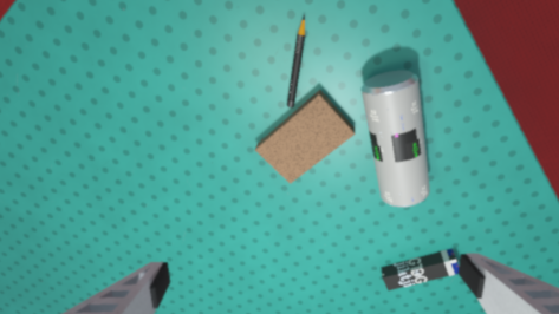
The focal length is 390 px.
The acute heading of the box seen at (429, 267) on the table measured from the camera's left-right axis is 27 deg.
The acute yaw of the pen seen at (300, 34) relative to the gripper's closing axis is 81 deg.
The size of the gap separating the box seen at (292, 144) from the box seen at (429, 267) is 7.1 inches.
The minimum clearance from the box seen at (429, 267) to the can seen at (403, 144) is 4.4 inches.
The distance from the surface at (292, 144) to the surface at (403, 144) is 4.6 inches.
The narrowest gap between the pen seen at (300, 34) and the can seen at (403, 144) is 2.5 inches.
